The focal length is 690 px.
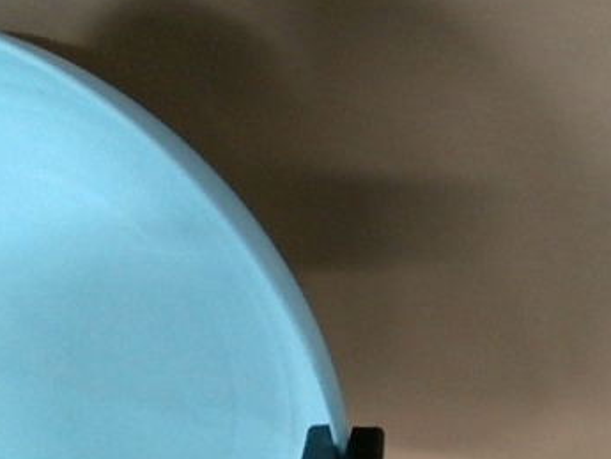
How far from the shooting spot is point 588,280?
212mm

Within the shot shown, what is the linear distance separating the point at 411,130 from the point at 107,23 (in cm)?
10.1

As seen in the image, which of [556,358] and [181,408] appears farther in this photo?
[556,358]

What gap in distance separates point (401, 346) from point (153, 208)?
117 mm

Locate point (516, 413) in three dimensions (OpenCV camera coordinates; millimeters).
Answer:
(79, 69, 252)

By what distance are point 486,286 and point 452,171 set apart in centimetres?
4.4

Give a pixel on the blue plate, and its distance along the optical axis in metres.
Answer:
(34, 334), 0.215 metres

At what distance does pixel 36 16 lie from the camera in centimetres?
22.9

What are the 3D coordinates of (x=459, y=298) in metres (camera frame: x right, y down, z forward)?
(0.053, 0.024, 0.232)

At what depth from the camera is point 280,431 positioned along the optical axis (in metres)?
0.188

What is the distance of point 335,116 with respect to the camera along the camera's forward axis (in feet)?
0.691

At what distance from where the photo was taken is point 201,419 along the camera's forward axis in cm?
20.3

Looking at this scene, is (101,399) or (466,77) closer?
(466,77)

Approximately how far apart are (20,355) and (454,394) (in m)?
0.148

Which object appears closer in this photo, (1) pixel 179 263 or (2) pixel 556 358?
(1) pixel 179 263

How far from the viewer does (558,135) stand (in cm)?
19.0

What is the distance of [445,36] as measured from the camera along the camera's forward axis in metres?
0.186

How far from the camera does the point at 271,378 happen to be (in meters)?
0.183
